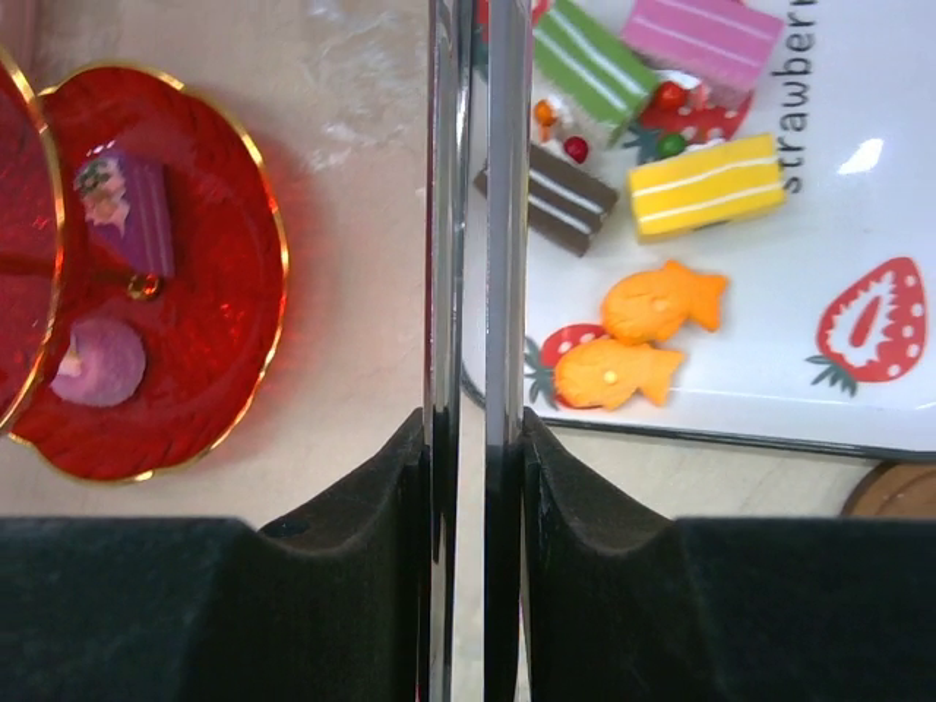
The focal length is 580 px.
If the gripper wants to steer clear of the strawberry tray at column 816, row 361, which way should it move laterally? left
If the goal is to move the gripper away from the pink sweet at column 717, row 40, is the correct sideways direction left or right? left
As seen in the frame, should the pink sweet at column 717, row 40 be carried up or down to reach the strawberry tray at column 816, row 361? down
